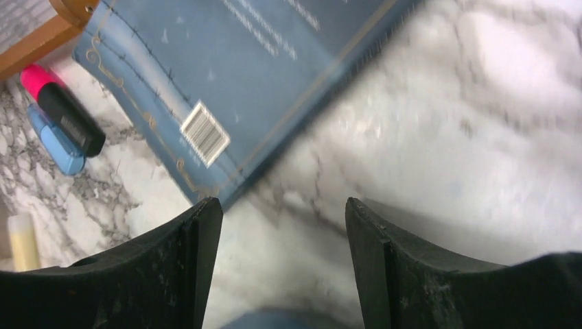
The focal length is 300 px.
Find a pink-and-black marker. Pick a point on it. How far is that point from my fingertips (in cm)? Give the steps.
Where the fingertips would meet: pixel (282, 204), depth ≈ 14.9 cm
Pink-and-black marker: pixel (61, 107), depth ≈ 24.1 cm
Ahead = object depth - fingertip depth = 24.1 - 14.9 = 9.2 cm
Right of the fingertips ≈ -18.4 cm
Down from the fingertips ≈ -6.7 cm
Total distance = sqrt(ahead^2 + right^2 + down^2) = sqrt(9.2^2 + (-18.4)^2 + (-6.7)^2) = 21.6 cm
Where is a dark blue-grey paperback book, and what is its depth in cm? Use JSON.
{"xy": [221, 70], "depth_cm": 16.1}
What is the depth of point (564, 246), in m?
0.117
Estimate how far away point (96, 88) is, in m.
0.241
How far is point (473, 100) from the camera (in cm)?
12.7
